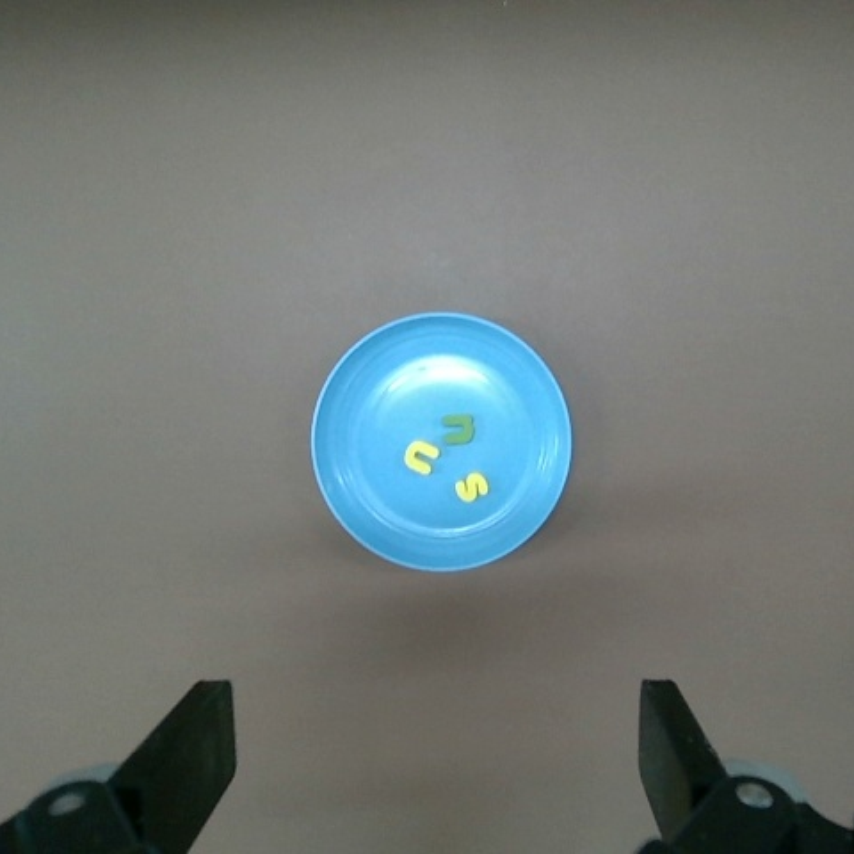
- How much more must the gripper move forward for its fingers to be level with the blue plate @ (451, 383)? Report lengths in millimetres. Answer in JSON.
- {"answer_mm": 382}
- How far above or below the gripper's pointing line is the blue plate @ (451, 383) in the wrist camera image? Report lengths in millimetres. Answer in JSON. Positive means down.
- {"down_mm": -69}
